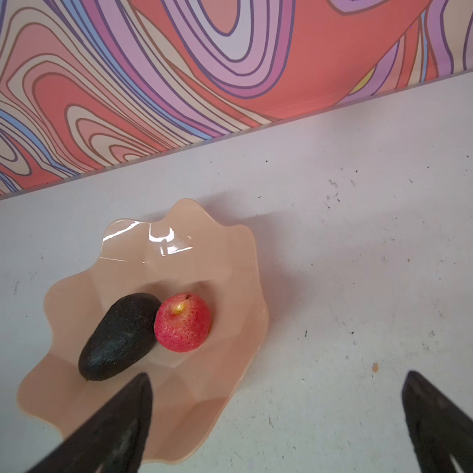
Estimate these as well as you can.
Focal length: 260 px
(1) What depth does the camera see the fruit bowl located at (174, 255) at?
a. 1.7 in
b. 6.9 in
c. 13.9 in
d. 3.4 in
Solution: c. 13.9 in
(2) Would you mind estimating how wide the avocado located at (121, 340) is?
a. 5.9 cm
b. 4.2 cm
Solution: a. 5.9 cm
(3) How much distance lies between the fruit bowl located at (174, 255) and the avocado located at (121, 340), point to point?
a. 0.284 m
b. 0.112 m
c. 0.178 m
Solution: b. 0.112 m
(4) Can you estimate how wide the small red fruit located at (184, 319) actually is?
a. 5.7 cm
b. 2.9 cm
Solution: a. 5.7 cm
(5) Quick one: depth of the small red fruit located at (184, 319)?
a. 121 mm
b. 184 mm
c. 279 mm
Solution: c. 279 mm
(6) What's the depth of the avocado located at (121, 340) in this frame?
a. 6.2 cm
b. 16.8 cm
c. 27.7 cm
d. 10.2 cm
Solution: c. 27.7 cm
